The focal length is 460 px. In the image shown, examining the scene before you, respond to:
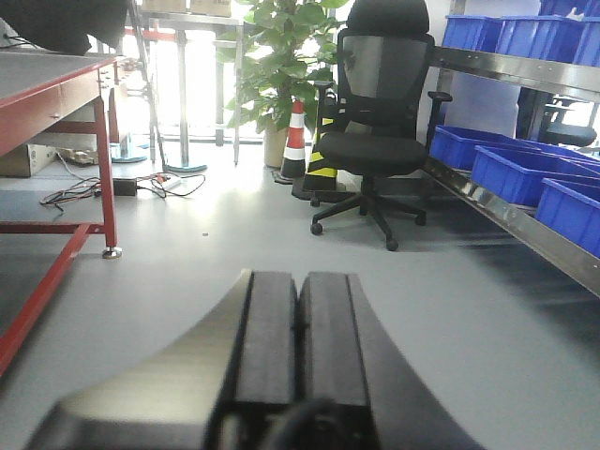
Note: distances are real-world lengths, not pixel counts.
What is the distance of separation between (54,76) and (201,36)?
6.573ft

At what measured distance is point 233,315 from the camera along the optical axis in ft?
0.313

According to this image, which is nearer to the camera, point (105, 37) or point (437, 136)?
point (105, 37)

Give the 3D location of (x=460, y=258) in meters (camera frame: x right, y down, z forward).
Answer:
(0.757, 0.253, 2.085)

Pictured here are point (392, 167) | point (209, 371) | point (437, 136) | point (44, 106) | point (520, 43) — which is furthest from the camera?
point (437, 136)

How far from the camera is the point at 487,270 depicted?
6.569 ft

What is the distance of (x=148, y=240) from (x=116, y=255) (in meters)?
0.188

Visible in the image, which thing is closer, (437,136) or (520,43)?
(520,43)

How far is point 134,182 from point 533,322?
2010 millimetres

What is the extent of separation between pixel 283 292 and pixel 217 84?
350.0cm

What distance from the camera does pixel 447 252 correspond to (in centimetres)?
213.9

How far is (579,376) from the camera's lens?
1402 millimetres

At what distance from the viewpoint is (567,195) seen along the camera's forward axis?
154.2 centimetres

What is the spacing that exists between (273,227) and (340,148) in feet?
1.723

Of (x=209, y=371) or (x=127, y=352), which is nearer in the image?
(x=209, y=371)

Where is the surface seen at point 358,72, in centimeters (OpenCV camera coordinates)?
(34.0, -66.1, 237.1)

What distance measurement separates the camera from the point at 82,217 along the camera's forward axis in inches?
89.24

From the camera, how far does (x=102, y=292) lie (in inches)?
65.71

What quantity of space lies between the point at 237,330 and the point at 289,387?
1.6 centimetres

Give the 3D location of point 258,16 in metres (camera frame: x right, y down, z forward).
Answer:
(-0.198, -1.090, 2.732)

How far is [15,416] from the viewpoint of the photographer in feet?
3.736

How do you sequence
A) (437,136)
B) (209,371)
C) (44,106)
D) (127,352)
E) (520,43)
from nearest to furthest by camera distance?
(209,371) → (44,106) → (127,352) → (520,43) → (437,136)

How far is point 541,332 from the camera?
160.5 cm
